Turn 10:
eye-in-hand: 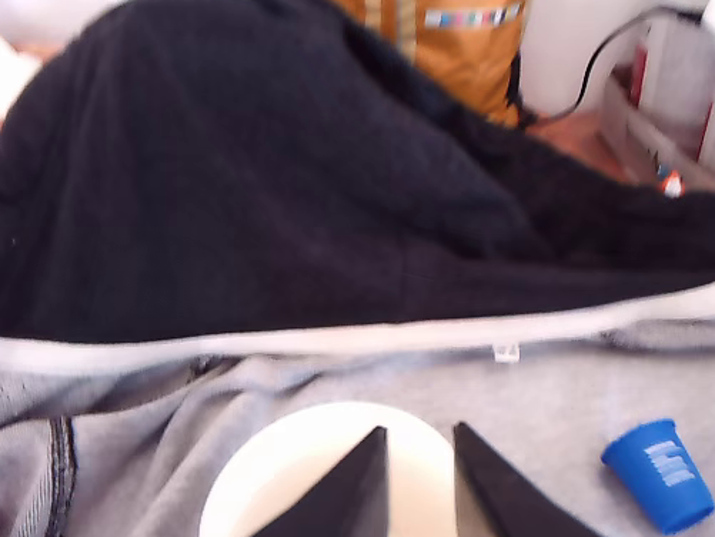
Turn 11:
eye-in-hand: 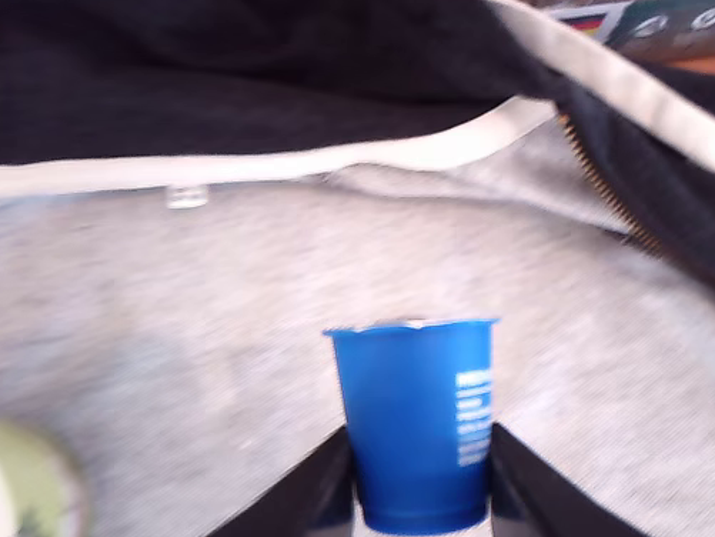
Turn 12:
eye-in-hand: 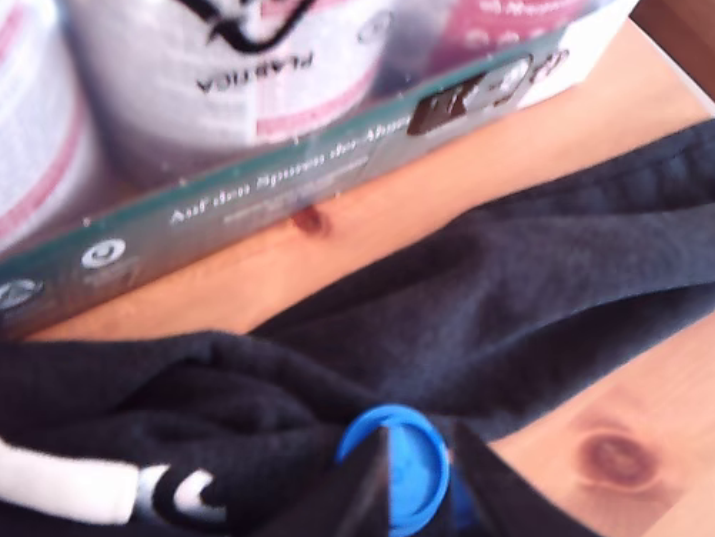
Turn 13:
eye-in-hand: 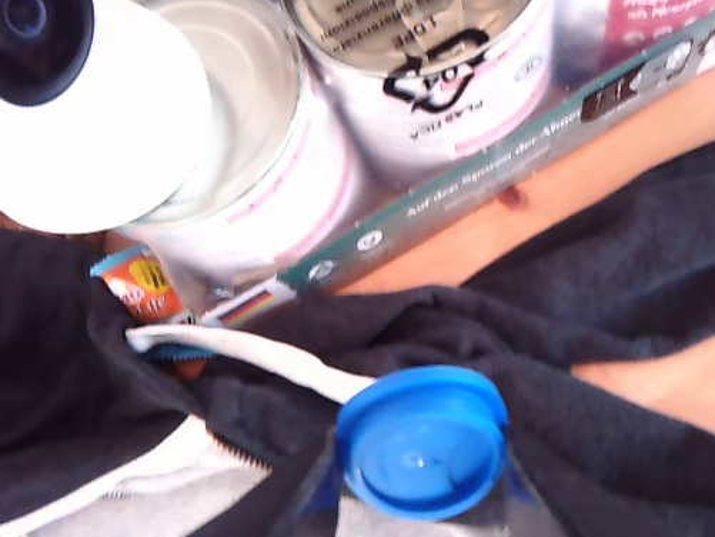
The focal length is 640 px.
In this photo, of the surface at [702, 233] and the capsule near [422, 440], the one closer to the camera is the capsule near [422, 440].
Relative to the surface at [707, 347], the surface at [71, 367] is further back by 4.4 cm.
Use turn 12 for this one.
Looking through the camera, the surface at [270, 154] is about 19.3 cm away.
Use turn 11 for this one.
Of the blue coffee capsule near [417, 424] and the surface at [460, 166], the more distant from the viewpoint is the surface at [460, 166].
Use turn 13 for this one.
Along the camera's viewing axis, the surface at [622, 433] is 25.0 cm out.
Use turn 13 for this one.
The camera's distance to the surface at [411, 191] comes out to 27.2 cm.
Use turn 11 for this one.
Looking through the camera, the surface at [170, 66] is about 23.5 cm away.
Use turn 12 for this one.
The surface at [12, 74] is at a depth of 13.7 cm.
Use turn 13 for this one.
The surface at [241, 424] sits 24.7 cm from the camera.
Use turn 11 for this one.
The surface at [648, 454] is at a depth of 25.0 cm.
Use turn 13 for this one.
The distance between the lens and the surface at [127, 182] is 21.6 cm.
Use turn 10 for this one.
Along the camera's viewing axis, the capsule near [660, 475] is 23.9 cm out.
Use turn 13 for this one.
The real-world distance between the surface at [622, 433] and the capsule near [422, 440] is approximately 17.2 cm.
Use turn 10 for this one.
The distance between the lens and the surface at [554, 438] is 28.2 cm.
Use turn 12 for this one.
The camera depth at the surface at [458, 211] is 25.6 cm.
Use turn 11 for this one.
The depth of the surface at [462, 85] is 23.2 cm.
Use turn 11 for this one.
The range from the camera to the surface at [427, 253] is 26.5 cm.
